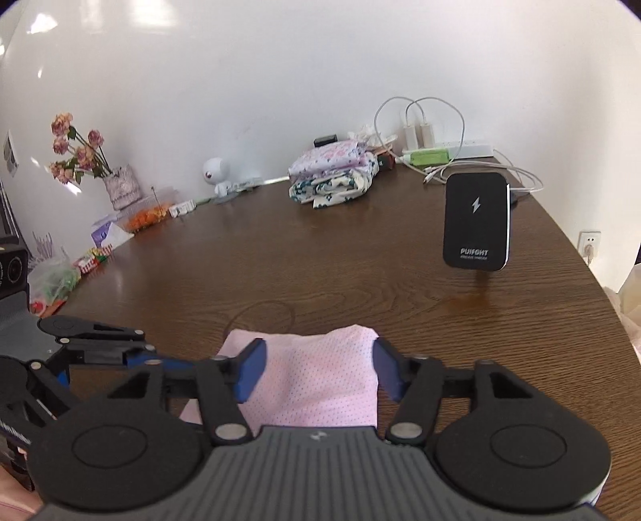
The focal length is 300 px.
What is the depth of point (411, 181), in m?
0.524
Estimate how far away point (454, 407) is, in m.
0.159
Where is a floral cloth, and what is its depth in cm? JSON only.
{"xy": [337, 187], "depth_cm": 51.1}
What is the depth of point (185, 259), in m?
0.506
